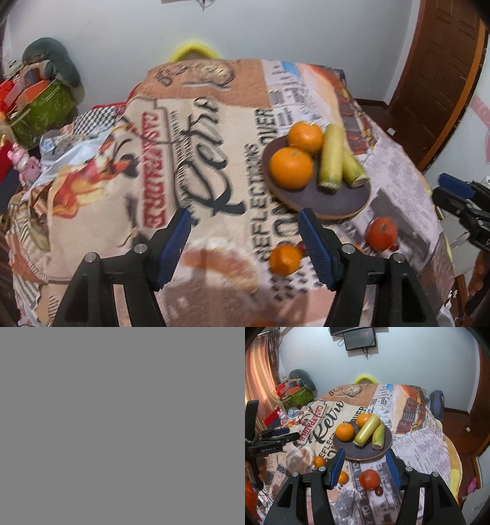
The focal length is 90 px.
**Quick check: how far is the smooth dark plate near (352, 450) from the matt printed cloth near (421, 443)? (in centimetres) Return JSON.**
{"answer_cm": 22.0}

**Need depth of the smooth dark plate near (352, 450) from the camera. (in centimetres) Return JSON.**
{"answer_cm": 27.9}

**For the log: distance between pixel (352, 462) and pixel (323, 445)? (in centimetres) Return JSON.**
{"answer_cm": 13.2}

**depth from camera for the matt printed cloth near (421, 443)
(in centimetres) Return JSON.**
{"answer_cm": 26.2}

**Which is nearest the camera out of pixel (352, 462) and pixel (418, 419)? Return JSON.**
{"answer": "pixel (352, 462)"}

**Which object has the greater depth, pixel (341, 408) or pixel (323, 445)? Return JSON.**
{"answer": "pixel (341, 408)"}

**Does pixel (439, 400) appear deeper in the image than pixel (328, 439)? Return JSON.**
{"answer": true}

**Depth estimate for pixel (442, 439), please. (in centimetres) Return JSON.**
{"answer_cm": 25.3}

